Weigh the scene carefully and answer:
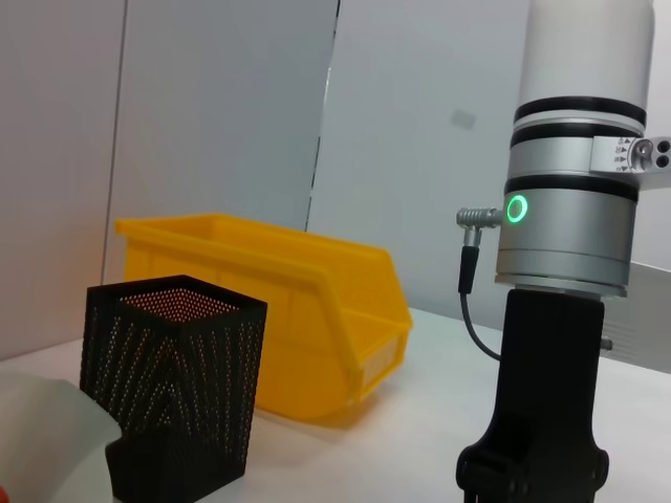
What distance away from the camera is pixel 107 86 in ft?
1.798

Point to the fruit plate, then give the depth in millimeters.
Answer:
[48,439], 332 millimeters

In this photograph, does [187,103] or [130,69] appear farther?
[187,103]

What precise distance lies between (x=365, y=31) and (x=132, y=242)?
1.763 feet

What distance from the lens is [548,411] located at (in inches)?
10.60

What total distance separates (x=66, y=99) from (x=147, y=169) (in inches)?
4.47

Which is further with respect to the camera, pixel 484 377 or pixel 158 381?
pixel 484 377

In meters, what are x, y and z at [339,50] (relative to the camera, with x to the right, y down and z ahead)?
(0.015, -0.289, 0.910)

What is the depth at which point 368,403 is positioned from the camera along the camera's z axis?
0.536 meters

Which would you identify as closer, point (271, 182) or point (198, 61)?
point (198, 61)

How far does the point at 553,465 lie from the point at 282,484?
18.4 centimetres

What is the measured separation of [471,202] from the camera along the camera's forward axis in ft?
2.941

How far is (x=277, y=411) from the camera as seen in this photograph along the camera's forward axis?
1.587ft

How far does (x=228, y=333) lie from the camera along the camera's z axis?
34.9cm

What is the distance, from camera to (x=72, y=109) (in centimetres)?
52.1

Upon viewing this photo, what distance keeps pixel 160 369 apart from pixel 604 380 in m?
0.532

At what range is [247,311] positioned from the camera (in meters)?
0.360

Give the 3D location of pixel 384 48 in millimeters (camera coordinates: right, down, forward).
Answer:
(78, -288, 897)
